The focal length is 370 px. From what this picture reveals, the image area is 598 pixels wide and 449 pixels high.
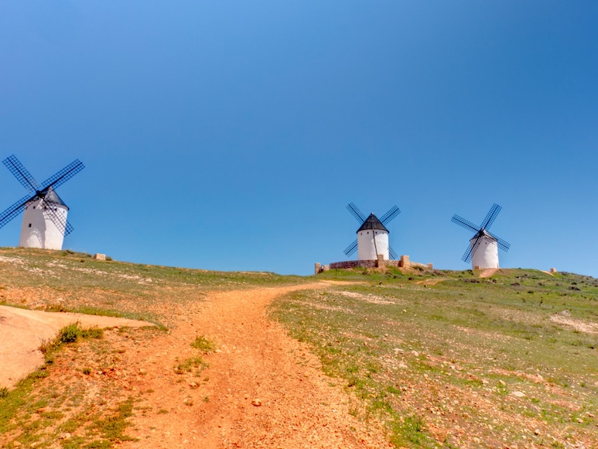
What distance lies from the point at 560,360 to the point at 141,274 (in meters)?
33.3

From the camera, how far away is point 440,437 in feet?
32.6

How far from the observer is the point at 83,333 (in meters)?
14.1

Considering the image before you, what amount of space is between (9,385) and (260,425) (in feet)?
23.9

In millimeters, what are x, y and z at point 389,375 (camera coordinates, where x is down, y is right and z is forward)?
(5799, 3478, 13876)

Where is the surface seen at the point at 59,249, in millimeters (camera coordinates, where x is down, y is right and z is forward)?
(3722, -34770, 54543)

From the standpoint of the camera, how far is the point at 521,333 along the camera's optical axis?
24836 mm

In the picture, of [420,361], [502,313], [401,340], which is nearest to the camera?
[420,361]

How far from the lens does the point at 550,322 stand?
29.2 meters

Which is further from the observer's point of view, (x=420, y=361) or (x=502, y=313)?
(x=502, y=313)

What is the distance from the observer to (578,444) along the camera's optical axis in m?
10.1

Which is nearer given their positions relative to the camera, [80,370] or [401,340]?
[80,370]

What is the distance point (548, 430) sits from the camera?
10833 mm

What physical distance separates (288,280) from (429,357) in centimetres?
3002

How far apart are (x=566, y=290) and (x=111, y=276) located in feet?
185

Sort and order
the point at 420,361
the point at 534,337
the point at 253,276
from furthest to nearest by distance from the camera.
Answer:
the point at 253,276 → the point at 534,337 → the point at 420,361

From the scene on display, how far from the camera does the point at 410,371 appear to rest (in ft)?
47.8

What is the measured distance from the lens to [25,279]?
24660 mm

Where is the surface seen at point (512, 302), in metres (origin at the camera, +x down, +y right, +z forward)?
(8.27, 22.62, 37.91)

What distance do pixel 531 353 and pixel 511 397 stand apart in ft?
26.8

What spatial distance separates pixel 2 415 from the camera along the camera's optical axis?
9.37 meters

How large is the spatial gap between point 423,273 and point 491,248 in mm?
21465
